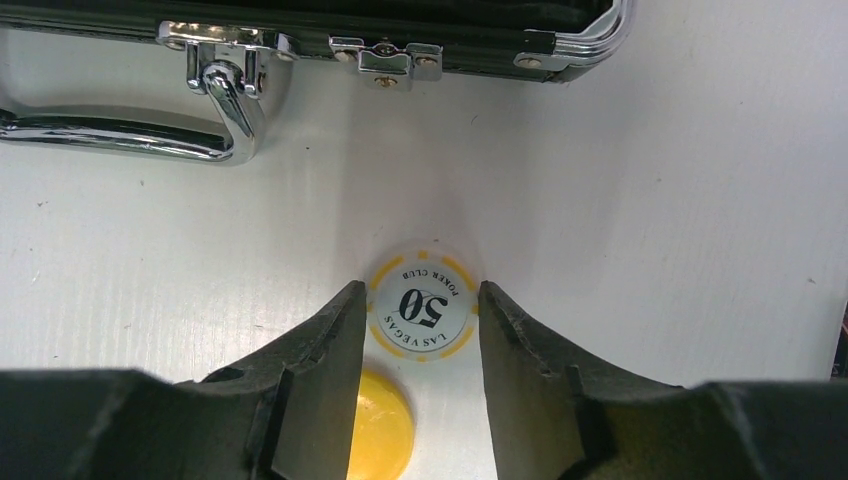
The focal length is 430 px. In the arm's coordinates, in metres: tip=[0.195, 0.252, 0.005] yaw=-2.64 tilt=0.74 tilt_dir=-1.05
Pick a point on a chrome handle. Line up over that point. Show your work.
Chrome handle: pixel (216, 79)
Going straight down, the gripper lands at: (423, 288)
Gap right in the picture ~ -0.053 m
Gap up in the picture ~ 0.063 m
Picture right, in the arm's axes = (cos(yaw), sin(yaw)) = (cos(-2.64), sin(-2.64)) = (-0.877, -0.481)
Picture up, in the arm's axes = (-sin(yaw), cos(yaw)) = (0.481, -0.877)
Move = gap right * picture right + gap up * picture up = -0.053 * (-0.877, -0.481) + 0.063 * (0.481, -0.877) = (0.077, -0.030) m
Target = tip + move = (0.195, 0.252) + (0.077, -0.030) = (0.272, 0.222) m
Distance to move = sqrt(0.077**2 + (-0.030)**2) = 0.083 m
Lined up before moving (within 0.02 m)? 0.083 >= 0.02, so no
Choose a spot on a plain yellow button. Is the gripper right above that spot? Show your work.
Plain yellow button: pixel (384, 425)
Going straight down, the gripper lands at: (423, 288)
Gap right in the picture ~ -0.014 m
Gap up in the picture ~ -0.050 m
Picture right, in the arm's axes = (cos(yaw), sin(yaw)) = (cos(-2.64), sin(-2.64)) = (-0.877, -0.481)
Picture up, in the arm's axes = (-sin(yaw), cos(yaw)) = (0.481, -0.877)
Move = gap right * picture right + gap up * picture up = -0.014 * (-0.877, -0.481) + (-0.050) * (0.481, -0.877) = (-0.012, 0.051) m
Target = tip + move = (0.195, 0.252) + (-0.012, 0.051) = (0.183, 0.303) m
Distance to move = sqrt((-0.012)**2 + 0.051**2) = 0.052 m
Lined up (within 0.02 m)? 0.052 >= 0.02, so no
